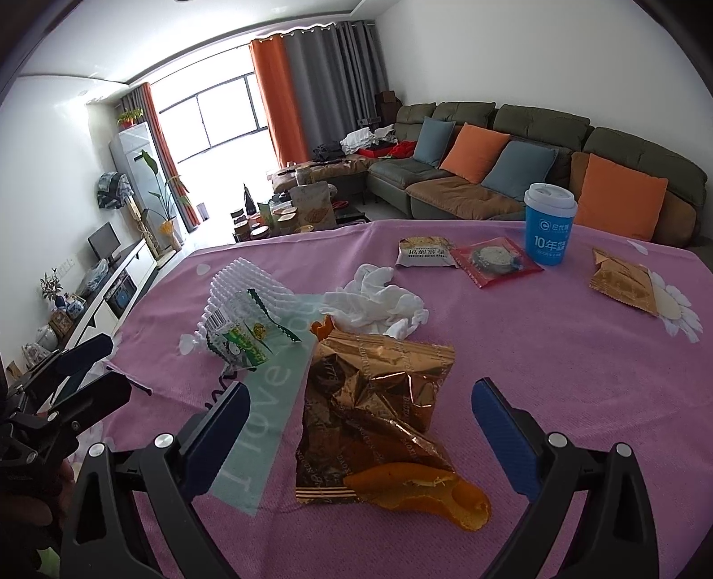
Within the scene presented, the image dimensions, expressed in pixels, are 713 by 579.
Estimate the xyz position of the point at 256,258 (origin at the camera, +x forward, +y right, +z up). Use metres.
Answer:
(0.346, -0.132, 0.042)

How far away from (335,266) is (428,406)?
0.204 metres

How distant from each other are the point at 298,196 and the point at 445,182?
89.4cm

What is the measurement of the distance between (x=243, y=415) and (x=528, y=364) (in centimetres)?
17.3

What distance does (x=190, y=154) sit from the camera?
3329 mm

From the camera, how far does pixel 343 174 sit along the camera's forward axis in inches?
85.41

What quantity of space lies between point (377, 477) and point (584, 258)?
0.995 feet

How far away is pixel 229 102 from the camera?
3.139m

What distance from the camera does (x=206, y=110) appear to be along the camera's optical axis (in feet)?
10.083

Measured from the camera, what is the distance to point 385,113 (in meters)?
2.865

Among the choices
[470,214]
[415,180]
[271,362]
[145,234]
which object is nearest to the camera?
[271,362]

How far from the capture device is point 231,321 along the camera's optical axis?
0.186 meters

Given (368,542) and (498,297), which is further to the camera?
(498,297)

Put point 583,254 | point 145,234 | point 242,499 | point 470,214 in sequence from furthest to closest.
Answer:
point 145,234, point 470,214, point 583,254, point 242,499

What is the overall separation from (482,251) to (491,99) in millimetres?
2075

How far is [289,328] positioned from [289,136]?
3561 millimetres

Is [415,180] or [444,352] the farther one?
[415,180]

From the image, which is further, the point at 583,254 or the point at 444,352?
the point at 583,254

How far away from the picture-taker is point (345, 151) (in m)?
2.651

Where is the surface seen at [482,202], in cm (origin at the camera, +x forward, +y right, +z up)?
(114.5, 58.2, 41.5)

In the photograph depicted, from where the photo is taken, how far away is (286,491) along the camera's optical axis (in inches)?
4.64

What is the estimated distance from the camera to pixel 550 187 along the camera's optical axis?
0.722ft

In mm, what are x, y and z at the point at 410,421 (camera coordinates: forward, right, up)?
(112, 25, -59)
